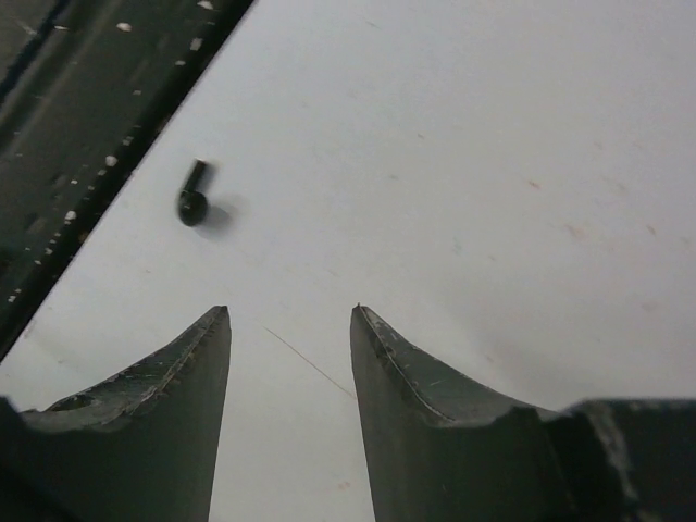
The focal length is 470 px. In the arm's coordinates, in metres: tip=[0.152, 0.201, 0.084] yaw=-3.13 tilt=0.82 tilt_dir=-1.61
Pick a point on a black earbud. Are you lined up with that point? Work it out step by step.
Black earbud: pixel (193, 200)
Spot straight below the gripper: (282, 287)
Offset right in the picture: about -0.041 m
Offset up in the picture: about 0.040 m
Picture right, in the arm's axes = (cos(yaw), sin(yaw)) = (cos(-3.13), sin(-3.13)) = (-1.000, -0.012)
Picture up, in the arm's axes = (-sin(yaw), cos(yaw)) = (0.012, -1.000)
Move = offset right * picture right + offset up * picture up = -0.041 * (-1.000, -0.012) + 0.040 * (0.012, -1.000) = (0.041, -0.040) m
New position = tip + move = (0.152, 0.201) + (0.041, -0.040) = (0.193, 0.161) m
Length of the move = sqrt(0.041^2 + (-0.040)^2) = 0.057 m
Lined up (within 0.02 m)? 0.057 >= 0.02, so no
